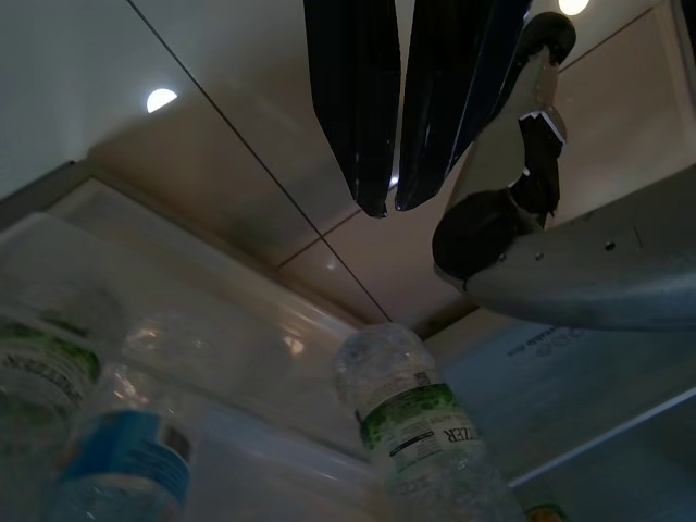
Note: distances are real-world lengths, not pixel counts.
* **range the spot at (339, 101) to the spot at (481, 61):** 0.9 in
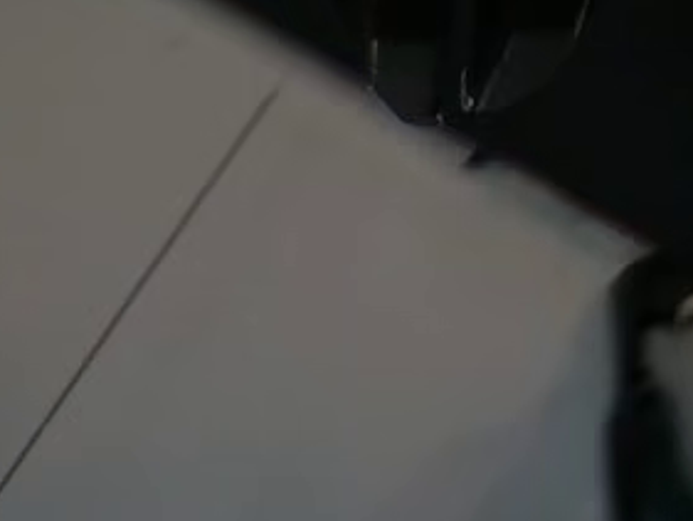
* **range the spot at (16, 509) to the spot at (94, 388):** 3.5 in
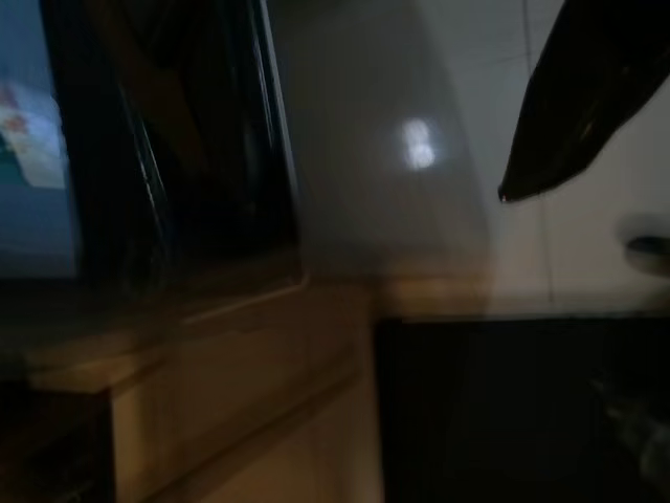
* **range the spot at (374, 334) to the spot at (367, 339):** 0.7 in
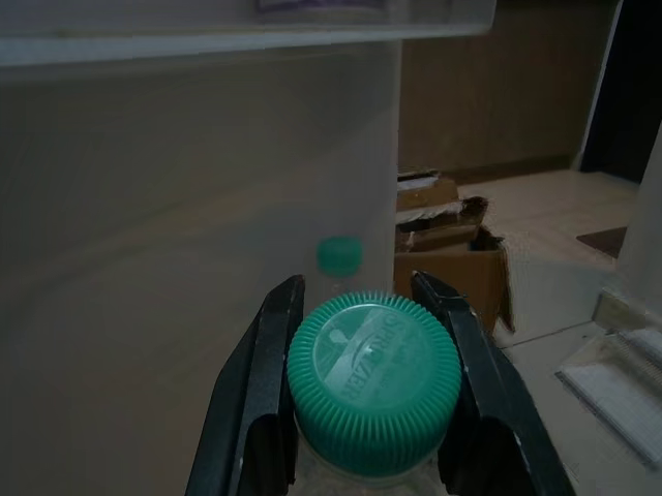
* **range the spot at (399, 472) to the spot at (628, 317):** 40.4 in
